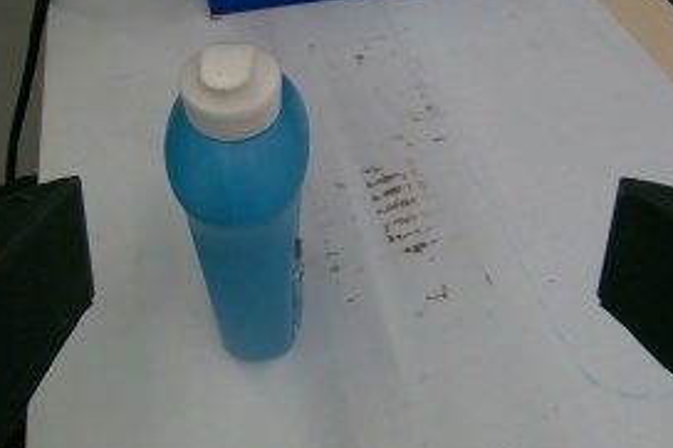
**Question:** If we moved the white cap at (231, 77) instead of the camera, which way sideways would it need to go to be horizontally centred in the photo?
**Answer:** right

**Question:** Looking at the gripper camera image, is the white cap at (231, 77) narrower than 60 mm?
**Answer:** yes

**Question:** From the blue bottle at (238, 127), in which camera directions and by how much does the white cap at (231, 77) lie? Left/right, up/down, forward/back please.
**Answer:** 1 mm left; 14 mm up; 10 mm back

